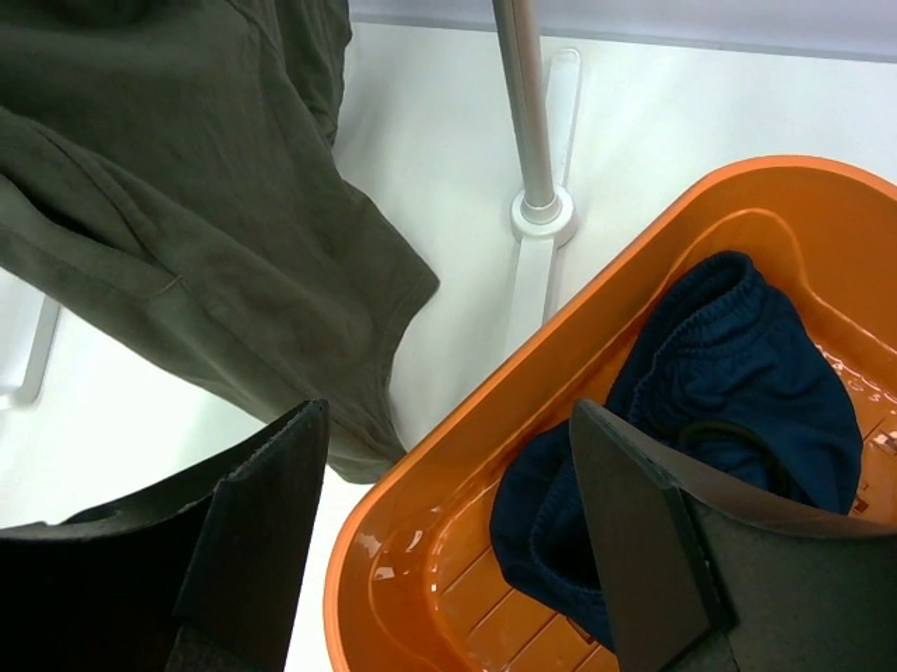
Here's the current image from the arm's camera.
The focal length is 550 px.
Compared with the jaws, the orange basket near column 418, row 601 is off to the left.
The off-center distance of the navy garment near column 723, row 378 from the gripper centerline is 171 mm right.
